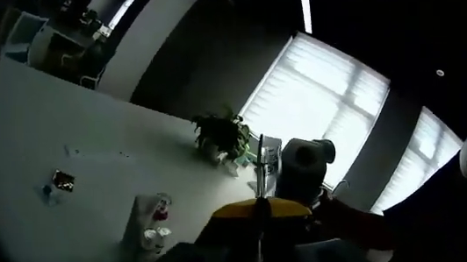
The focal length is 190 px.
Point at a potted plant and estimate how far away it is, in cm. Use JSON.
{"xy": [224, 133], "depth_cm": 111.7}
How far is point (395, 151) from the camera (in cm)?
200.4
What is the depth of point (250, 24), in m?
2.98
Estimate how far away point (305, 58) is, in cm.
269.9
